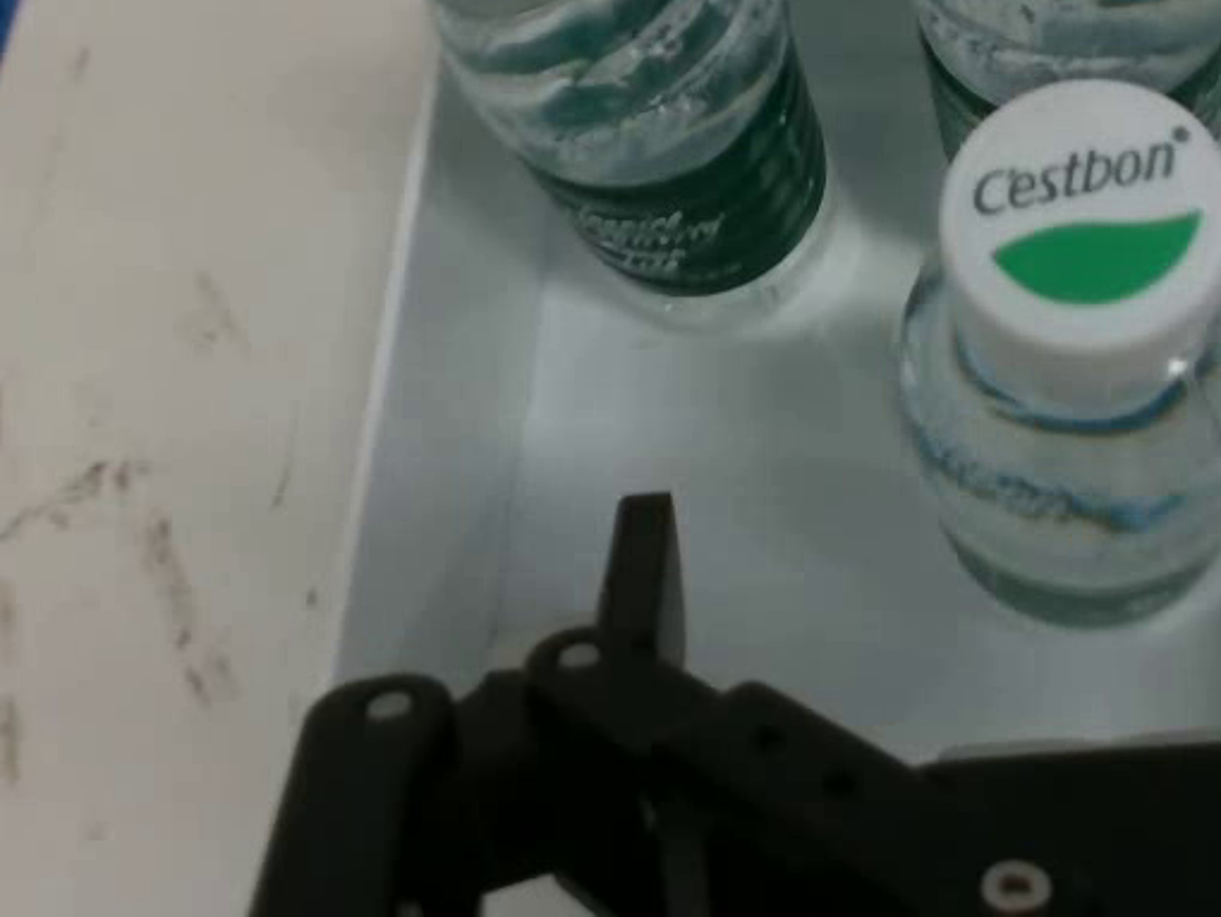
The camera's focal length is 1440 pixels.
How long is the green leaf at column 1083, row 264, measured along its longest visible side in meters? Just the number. 0.020
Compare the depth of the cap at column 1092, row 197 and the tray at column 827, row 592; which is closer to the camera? cap
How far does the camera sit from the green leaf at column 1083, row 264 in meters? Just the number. 0.163
